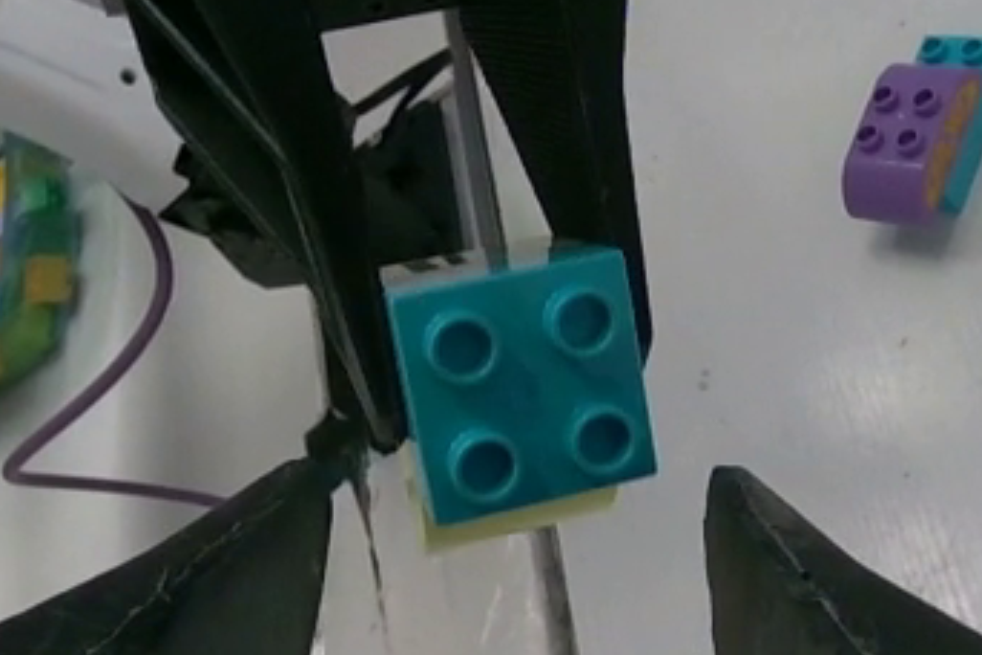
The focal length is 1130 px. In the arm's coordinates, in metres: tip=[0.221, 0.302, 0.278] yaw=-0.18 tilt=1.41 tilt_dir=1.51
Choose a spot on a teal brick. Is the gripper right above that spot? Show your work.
Teal brick: at (524, 377)
Going straight down, the gripper lands at: (513, 484)
Offset right in the image ≈ 0.006 m
Offset up in the image ≈ 0.011 m
Image right, in the arm's axes = (cos(yaw), sin(yaw)) = (cos(-0.18), sin(-0.18)) = (0.984, -0.179)
Image up, in the arm's axes = (-sin(yaw), cos(yaw)) = (0.179, 0.984)
Move = offset right × image right + offset up × image up = 0.006 × (0.984, -0.179) + 0.011 × (0.179, 0.984) = (0.008, 0.010) m
New position = tip + move = (0.221, 0.302) + (0.008, 0.010) = (0.229, 0.312) m
Length of the move = √(0.008² + 0.010²) = 0.013 m
Lined up (within 0.02 m)? 0.013 < 0.02, so yes
